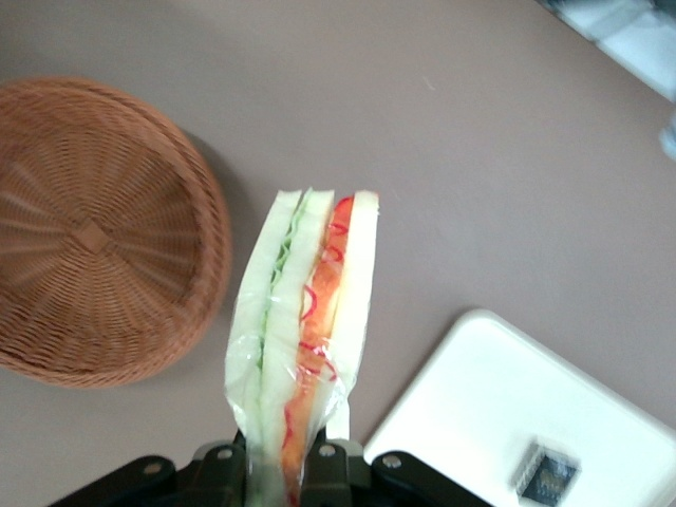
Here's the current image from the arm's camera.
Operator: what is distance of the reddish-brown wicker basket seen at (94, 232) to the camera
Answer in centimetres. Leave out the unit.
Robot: 39.9
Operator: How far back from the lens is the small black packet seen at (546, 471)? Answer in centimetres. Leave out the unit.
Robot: 47.3
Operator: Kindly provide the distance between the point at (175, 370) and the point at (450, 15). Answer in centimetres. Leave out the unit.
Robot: 45.1
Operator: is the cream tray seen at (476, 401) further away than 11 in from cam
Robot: yes
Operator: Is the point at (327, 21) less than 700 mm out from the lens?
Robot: yes
